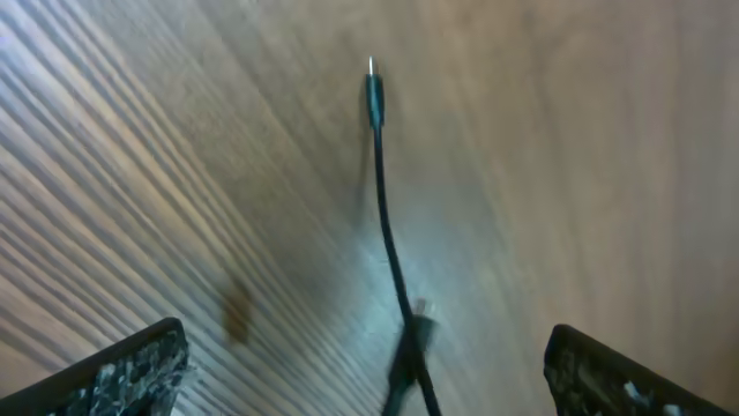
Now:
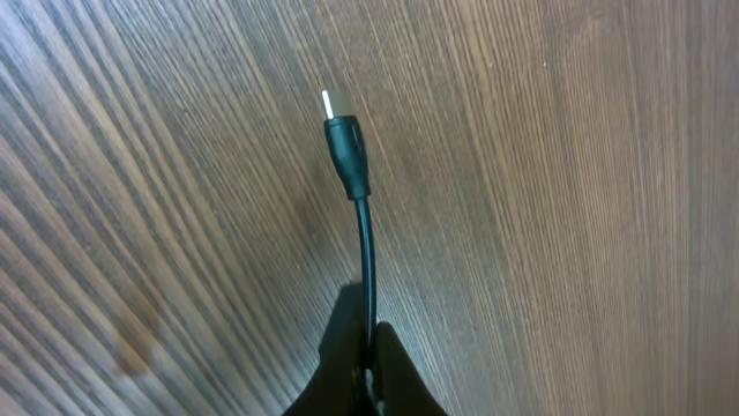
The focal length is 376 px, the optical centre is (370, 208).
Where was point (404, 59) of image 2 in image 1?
[405, 105]
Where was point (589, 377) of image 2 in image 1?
[581, 321]
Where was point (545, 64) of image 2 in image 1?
[529, 81]
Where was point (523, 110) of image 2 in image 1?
[511, 124]
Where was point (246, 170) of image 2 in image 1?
[288, 214]
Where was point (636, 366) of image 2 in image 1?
[623, 307]
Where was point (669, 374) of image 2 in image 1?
[653, 309]
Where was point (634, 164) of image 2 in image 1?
[616, 147]
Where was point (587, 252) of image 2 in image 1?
[574, 226]
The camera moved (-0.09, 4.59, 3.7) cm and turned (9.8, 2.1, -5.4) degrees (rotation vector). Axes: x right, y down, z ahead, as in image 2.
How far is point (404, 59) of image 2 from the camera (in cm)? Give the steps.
In image 1: (405, 105)
Lens distortion: small
Corrected for the turn = (405, 105) rotated by (-9.8, -2.1, 5.4) degrees = (397, 175)
Disparity in y = 175 - 59 = 116 px
Pixels from centre = 175 - 208 = -33 px
Depth = (focal length × move down - pixels from centre × move ahead) / disparity = (376 × 4.59 - (-33) × 3.7) / 116 = (1725.84 - (-122.1)) / 116 = 1847.94 / 116 = 15.9 cm
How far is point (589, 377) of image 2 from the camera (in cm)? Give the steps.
In image 1: (581, 321)
Lens distortion: small
Corrected for the turn = (581, 321) rotated by (-9.8, -2.1, 5.4) degrees = (563, 413)
Disparity in y = 413 - 377 = 36 px
Pixels from centre = 413 - 208 = 205 px
Depth = (focal length × move down - pixels from centre × move ahead) / disparity = (376 × 4.59 - 205 × 3.7) / 36 = (1725.84 - 758.5) / 36 = 967.34 / 36 = 26.9 cm
